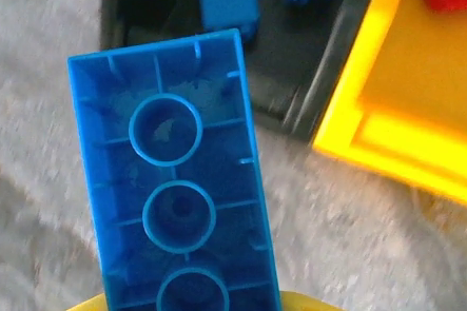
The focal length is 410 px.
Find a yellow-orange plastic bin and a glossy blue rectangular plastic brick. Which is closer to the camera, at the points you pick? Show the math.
Yellow-orange plastic bin: at (455, 109), depth ≈ 22.2 cm
Glossy blue rectangular plastic brick: at (163, 109), depth ≈ 8.0 cm
Comparison: 8.0 < 22.2
Closer to the camera: glossy blue rectangular plastic brick
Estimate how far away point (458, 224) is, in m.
0.21
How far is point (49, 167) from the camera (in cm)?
24.2
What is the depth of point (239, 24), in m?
0.24
